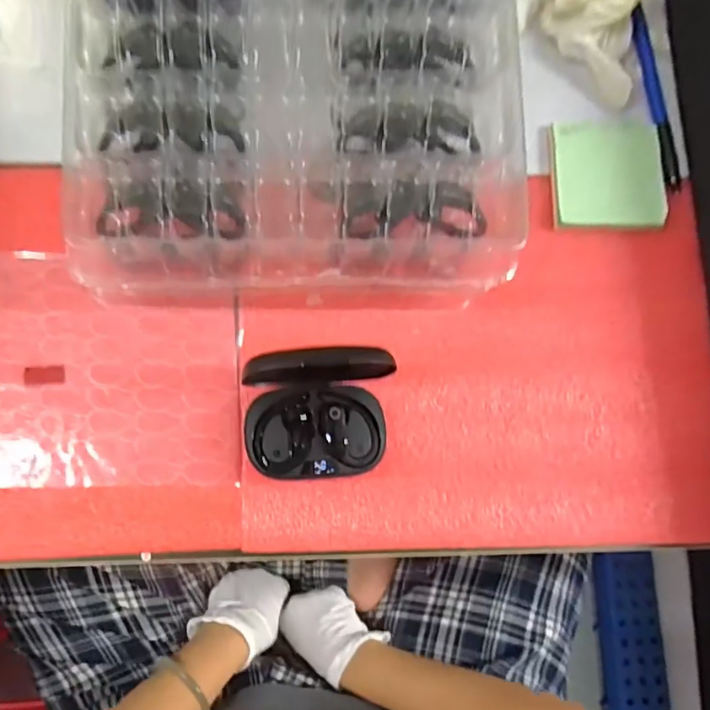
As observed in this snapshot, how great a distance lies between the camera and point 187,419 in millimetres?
346

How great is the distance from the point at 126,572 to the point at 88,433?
0.185 metres

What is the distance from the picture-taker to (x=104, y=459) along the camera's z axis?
1.077ft

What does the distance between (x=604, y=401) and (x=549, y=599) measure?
23.4 cm

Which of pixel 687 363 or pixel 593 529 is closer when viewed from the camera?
pixel 593 529

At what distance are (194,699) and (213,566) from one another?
14.2 cm

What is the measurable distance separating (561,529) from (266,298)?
0.828 ft

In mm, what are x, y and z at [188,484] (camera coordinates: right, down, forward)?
(-110, 86, 337)

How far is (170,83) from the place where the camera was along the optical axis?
1.112ft

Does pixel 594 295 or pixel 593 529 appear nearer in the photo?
pixel 593 529

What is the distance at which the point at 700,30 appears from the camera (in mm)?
472

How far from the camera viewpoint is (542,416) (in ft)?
1.317

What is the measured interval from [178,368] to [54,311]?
91mm

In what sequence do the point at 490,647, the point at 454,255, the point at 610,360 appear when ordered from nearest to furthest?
the point at 454,255, the point at 610,360, the point at 490,647

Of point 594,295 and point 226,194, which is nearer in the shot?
point 226,194

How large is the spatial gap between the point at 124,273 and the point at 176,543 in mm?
171

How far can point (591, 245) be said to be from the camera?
0.440 metres

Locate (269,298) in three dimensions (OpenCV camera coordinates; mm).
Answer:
(-61, -34, 378)

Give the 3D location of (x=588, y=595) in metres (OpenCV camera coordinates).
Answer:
(0.464, 0.498, 1.134)

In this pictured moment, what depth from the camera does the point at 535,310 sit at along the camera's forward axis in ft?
1.388

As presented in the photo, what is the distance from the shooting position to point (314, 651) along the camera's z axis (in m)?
0.492

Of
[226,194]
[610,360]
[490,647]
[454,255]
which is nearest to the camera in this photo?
[226,194]

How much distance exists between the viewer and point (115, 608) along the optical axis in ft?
1.408
